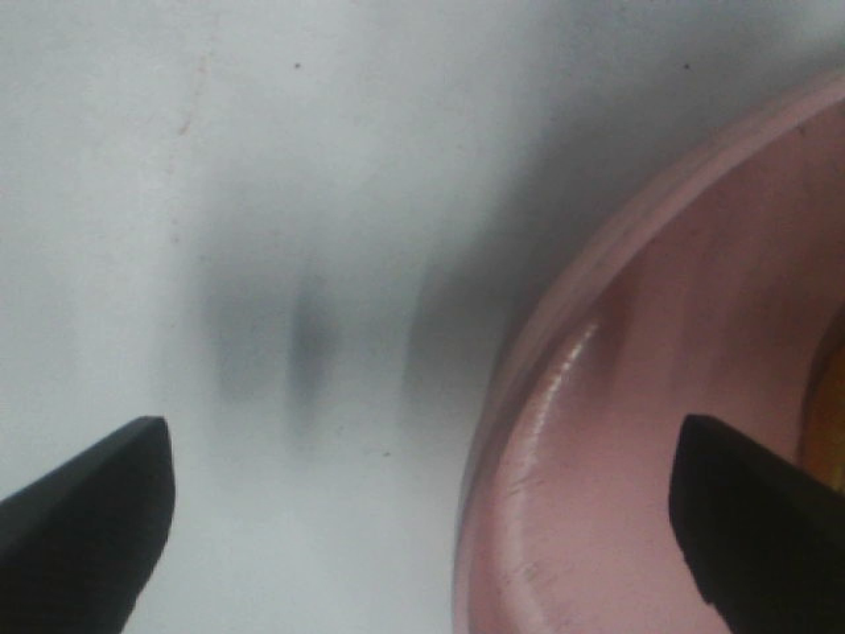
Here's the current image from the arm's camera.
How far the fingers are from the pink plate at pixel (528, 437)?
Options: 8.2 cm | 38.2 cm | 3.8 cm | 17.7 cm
3.8 cm

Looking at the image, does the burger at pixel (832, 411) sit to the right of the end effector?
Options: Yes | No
Yes

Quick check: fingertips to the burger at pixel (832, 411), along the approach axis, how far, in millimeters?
23 mm

